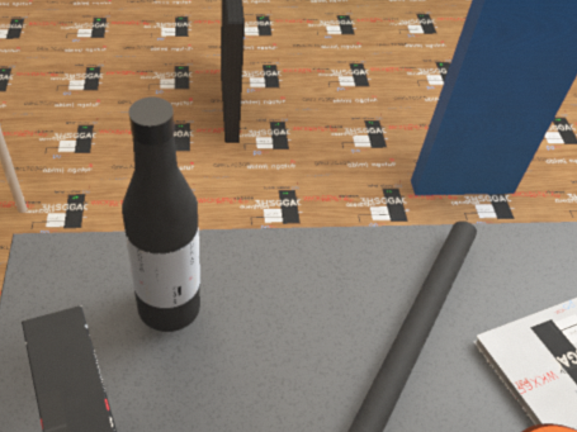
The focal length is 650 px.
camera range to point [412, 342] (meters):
0.58
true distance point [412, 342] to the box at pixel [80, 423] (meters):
0.32
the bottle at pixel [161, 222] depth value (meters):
0.48
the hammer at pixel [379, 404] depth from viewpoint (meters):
0.53
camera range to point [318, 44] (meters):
2.52
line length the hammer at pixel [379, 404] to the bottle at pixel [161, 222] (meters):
0.23
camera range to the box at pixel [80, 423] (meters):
0.34
